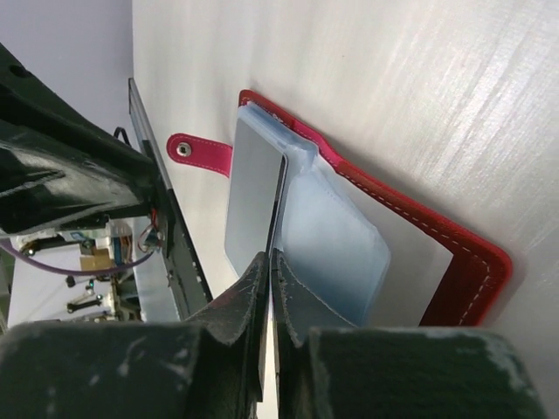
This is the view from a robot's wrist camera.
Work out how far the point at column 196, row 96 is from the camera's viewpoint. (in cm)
28 cm
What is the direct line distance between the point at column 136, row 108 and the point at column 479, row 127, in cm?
63 cm
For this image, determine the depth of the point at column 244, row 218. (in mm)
179 mm
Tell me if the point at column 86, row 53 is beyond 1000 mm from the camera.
No
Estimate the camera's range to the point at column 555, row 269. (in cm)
7 cm
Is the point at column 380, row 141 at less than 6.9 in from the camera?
Yes
